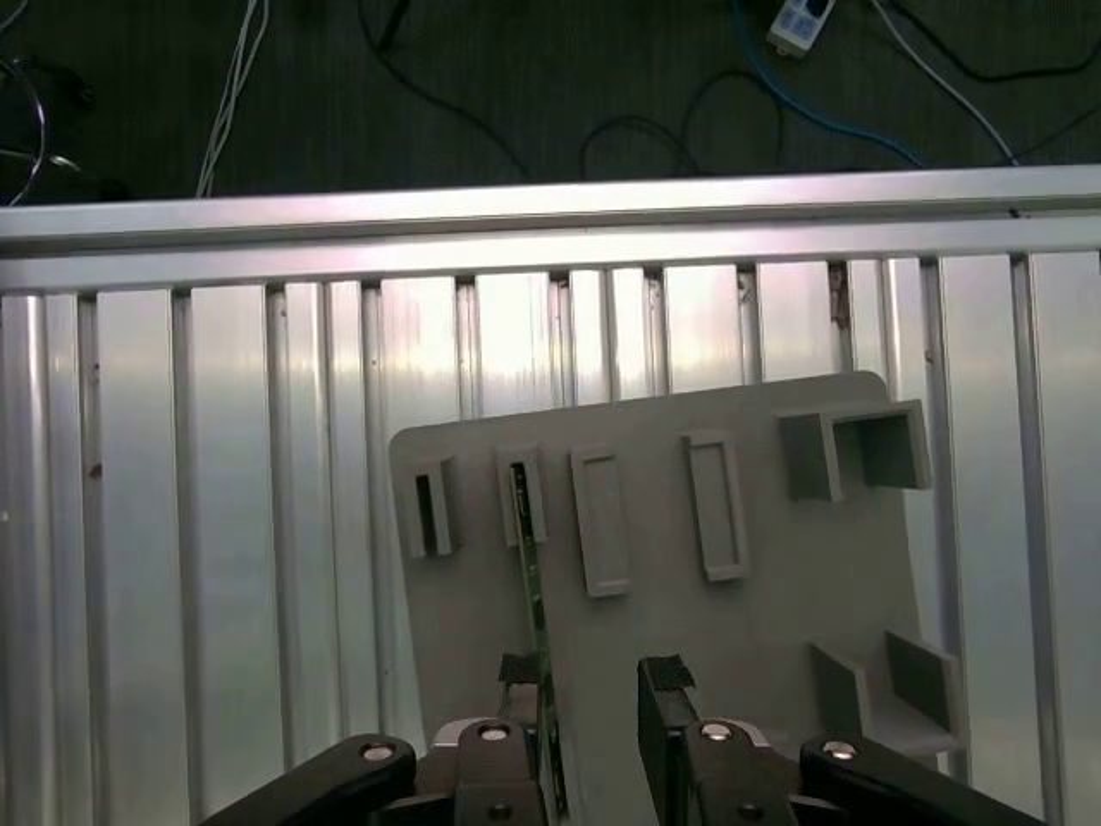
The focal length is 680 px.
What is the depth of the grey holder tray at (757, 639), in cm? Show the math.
Physical span ~ 20.6 cm
Edges: (413, 641), (911, 575)
Span in pixels = sqrt((911 - 413)**2 + (641 - 575)**2) = 502 px
Depth = focal length * physical span / span in pixels = 680 * 20.6 / 502 = 27.9 cm
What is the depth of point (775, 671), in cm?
27.6
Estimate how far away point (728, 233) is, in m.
0.290
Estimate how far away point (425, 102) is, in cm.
113.2
